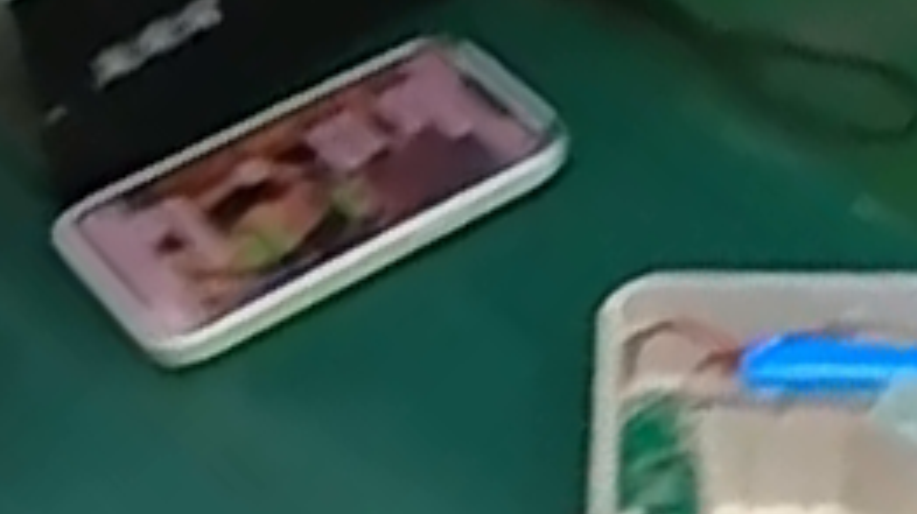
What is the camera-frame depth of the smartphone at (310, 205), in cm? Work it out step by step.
Opposite edges: (99, 306), (533, 89)
Real size across the line of sight ≈ 15.2 cm
Size in the image = √((533 − 99)² + (306 − 89)²) = 485 px
Focal length ≈ 2120 px
Depth = focal length × real size / size in the image = 2120 × 15.2 / 485 = 66.4 cm
